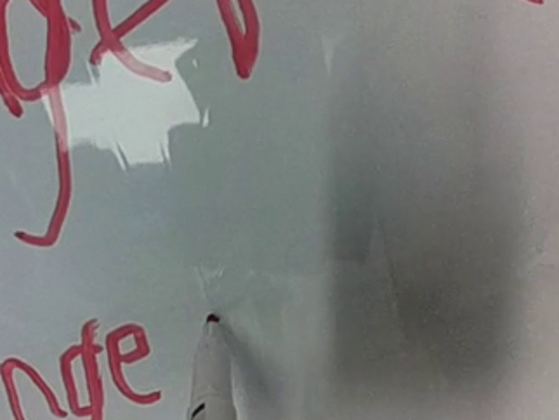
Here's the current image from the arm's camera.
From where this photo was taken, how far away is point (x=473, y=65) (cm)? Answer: 12.9 cm
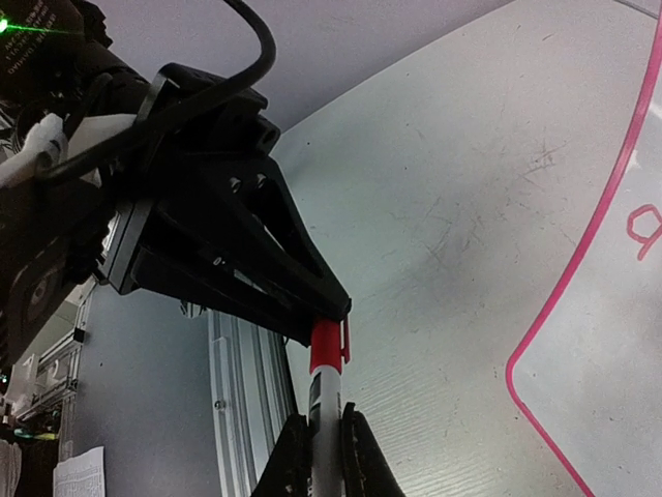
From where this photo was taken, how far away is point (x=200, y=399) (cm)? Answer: 39.3 cm
